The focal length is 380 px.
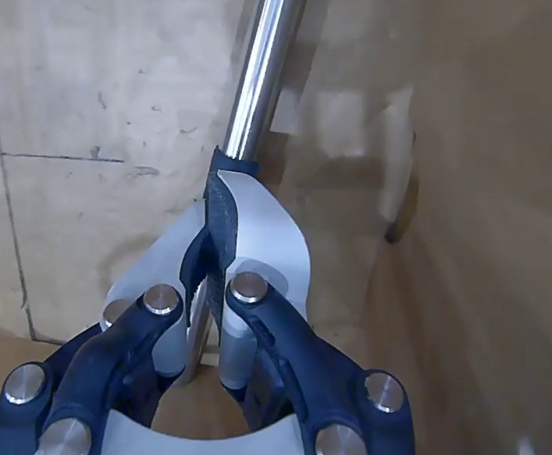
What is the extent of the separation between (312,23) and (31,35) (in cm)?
32.1

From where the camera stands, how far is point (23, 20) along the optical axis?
1.217 ft

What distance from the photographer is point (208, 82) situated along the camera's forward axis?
0.409 metres

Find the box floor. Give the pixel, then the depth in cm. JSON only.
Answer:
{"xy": [83, 51], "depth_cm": 38.8}

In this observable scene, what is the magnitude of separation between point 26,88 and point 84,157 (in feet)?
0.352

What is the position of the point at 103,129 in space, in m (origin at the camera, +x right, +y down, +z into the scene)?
(-0.219, -0.117, 0.429)

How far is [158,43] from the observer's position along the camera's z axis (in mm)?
389

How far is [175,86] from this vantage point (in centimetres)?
41.0

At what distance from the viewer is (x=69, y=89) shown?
0.407m

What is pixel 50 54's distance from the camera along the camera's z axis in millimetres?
388

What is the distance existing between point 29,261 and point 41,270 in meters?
0.023

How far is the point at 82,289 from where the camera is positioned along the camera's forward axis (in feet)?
1.747

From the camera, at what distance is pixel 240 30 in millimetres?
386

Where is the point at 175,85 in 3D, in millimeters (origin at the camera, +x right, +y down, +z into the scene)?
(-122, -160, 409)
